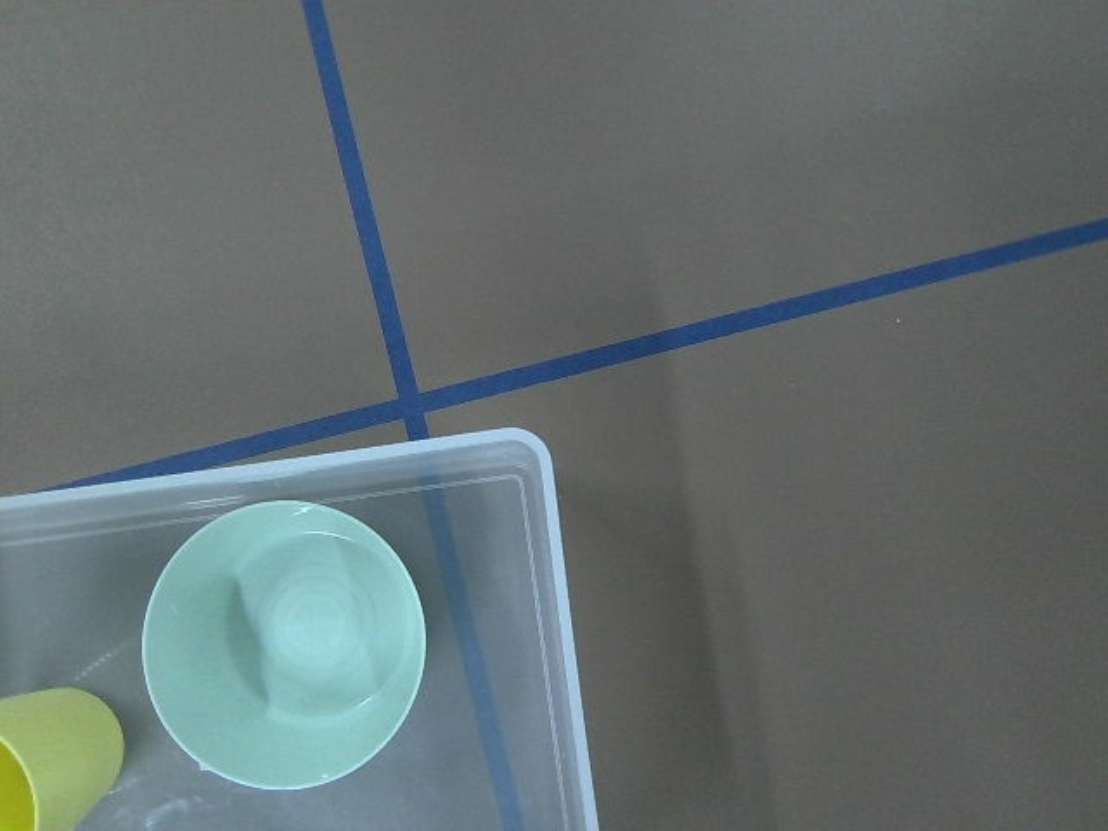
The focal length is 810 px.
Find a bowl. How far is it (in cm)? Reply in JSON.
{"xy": [286, 639], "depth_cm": 38.2}
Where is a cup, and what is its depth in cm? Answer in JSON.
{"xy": [54, 760], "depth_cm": 31.8}
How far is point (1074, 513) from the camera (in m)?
0.382
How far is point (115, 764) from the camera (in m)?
0.365
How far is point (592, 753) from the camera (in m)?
0.377
